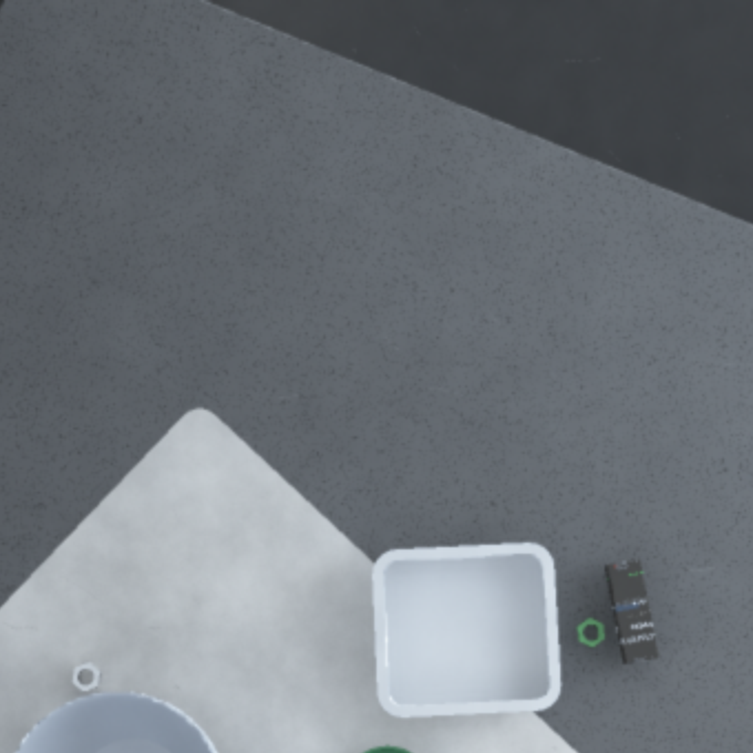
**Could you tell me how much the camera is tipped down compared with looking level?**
~81 degrees

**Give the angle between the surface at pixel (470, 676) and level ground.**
~0 degrees

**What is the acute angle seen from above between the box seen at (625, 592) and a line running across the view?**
~80 degrees

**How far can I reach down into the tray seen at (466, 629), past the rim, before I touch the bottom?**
~21 mm

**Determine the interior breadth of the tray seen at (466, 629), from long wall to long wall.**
~91 mm

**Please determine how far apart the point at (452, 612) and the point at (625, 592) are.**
~111 mm

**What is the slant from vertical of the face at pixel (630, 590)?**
~90 degrees

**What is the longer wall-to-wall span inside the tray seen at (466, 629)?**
~101 mm

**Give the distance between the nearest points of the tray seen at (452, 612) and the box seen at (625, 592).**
~34 mm

